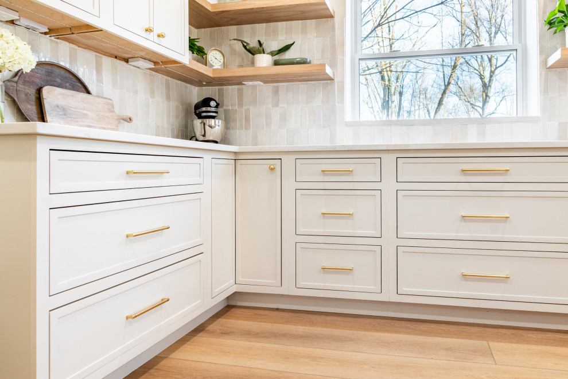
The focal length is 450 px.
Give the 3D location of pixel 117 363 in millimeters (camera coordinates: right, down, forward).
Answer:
(-556, 581, 1490)

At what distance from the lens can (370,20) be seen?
3.06 metres

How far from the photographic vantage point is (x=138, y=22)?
200 cm

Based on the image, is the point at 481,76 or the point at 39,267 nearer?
the point at 39,267

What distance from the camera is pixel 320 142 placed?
2953mm

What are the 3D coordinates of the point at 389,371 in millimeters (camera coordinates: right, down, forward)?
(401, 694, 1697)

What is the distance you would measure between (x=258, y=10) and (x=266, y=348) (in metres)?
1.99

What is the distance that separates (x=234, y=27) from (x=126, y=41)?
4.26 ft

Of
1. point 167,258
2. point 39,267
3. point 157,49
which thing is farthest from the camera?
point 157,49

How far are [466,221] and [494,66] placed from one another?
4.13 feet

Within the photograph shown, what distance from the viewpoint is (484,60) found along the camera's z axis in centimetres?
287

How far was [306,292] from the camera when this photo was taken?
238cm

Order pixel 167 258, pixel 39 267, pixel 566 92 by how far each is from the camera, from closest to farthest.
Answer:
1. pixel 39 267
2. pixel 167 258
3. pixel 566 92

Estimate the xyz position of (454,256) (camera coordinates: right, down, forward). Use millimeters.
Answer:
(837, 328, 2186)

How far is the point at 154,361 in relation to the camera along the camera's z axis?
180 cm

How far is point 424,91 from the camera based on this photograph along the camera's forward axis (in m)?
2.94

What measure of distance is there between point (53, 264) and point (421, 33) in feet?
8.68

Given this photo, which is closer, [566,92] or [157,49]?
[157,49]

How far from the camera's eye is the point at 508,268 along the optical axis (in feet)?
6.98

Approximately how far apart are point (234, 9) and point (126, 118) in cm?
105

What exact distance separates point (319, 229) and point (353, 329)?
1.73 feet

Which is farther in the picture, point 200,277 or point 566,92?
point 566,92

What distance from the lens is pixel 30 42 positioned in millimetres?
1752
